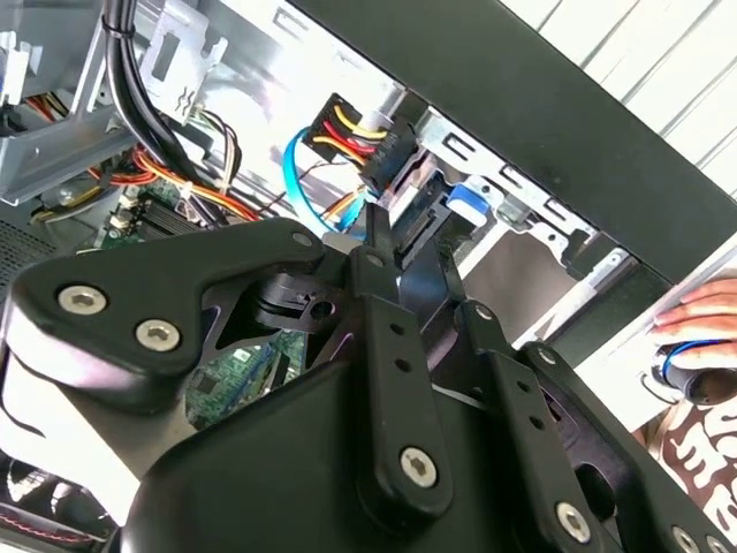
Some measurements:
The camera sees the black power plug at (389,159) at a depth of 154mm.
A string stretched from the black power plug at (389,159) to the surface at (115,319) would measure 108mm.
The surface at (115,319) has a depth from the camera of 67mm.
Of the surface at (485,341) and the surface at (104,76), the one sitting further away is the surface at (104,76).
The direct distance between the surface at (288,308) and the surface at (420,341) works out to 34mm.
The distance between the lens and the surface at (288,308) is 108mm.
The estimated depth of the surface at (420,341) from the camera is 91mm.
